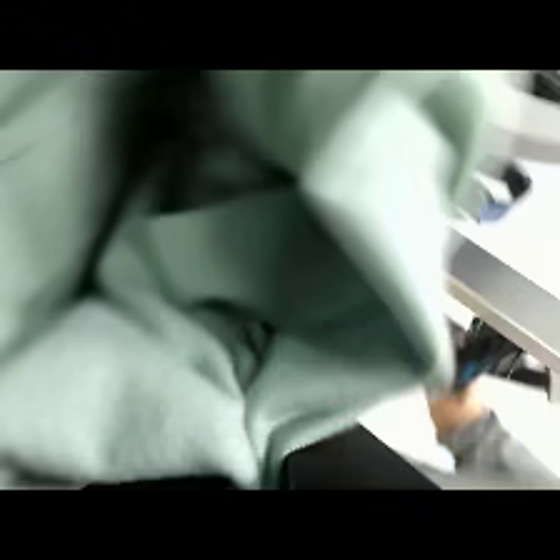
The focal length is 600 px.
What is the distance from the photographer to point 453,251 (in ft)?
1.143

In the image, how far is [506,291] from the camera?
0.341 meters
